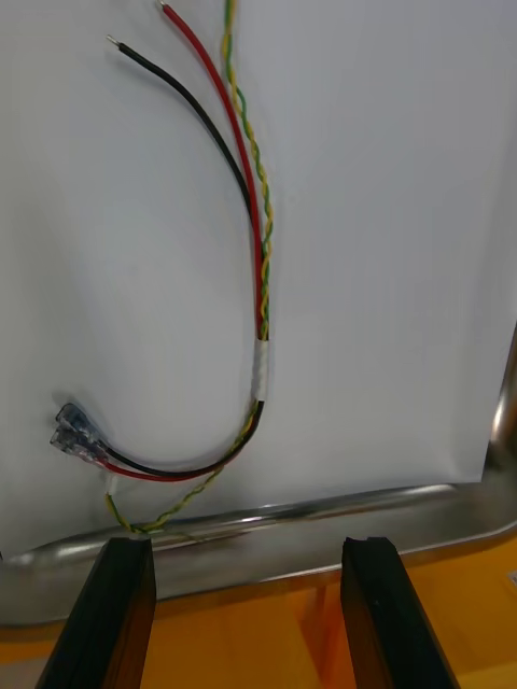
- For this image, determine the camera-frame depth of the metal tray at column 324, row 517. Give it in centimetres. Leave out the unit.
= 18.8
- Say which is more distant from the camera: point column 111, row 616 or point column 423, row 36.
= point column 423, row 36
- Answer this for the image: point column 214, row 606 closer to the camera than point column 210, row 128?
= no
